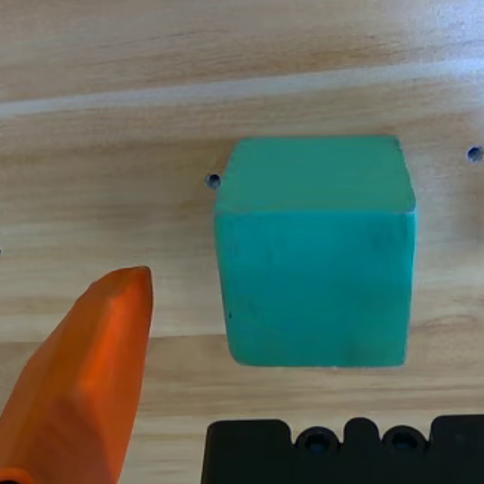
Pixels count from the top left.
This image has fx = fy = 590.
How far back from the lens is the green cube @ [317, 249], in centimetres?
Roughly 11.5 centimetres.

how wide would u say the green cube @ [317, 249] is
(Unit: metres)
Close to 0.039 metres.

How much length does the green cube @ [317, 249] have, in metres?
Roughly 0.055 metres.

